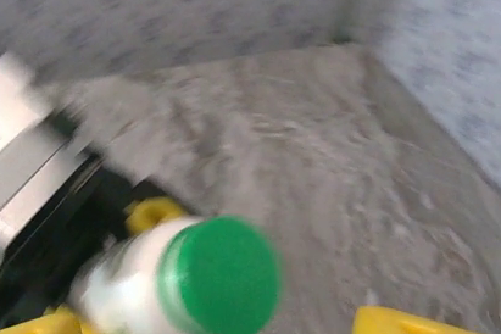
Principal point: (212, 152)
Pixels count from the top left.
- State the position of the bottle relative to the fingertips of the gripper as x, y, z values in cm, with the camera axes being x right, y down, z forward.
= (-0.8, 0.5, 4.9)
